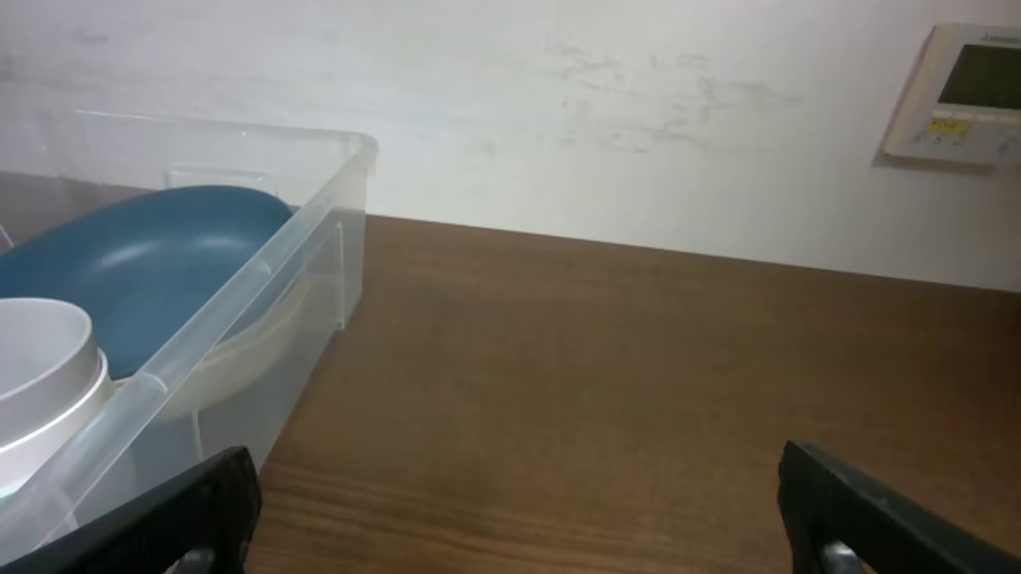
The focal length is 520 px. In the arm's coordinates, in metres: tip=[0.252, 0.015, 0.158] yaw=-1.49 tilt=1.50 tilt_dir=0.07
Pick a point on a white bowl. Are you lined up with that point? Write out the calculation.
White bowl: at (48, 343)
Spot straight below the gripper: below the picture
Offset right in the picture: about -0.171 m
Offset up in the picture: about 0.093 m
Picture right, in the arm's axes = (cos(yaw), sin(yaw)) = (cos(-1.49), sin(-1.49)) = (0.081, -0.997)
Picture up, in the arm's axes = (-sin(yaw), cos(yaw)) = (0.997, 0.081)
Move = offset right * picture right + offset up * picture up = -0.171 * (0.081, -0.997) + 0.093 * (0.997, 0.081) = (0.079, 0.178) m
Target = tip + move = (0.252, 0.015) + (0.079, 0.178) = (0.331, 0.193) m
Distance to move = sqrt(0.079^2 + 0.178^2) = 0.195 m
Lined up (within 0.02 m)? 0.195 >= 0.02, so no
